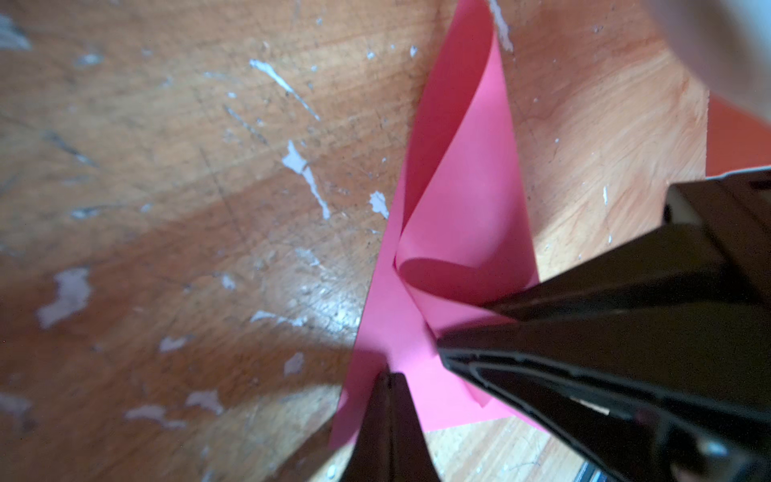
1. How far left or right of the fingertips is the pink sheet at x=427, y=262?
0.015 m right.
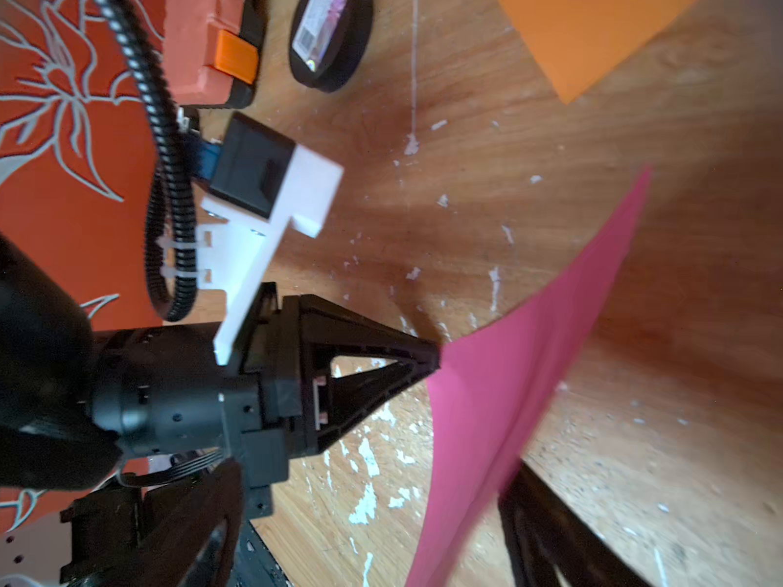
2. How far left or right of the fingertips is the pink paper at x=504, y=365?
0.066 m right.
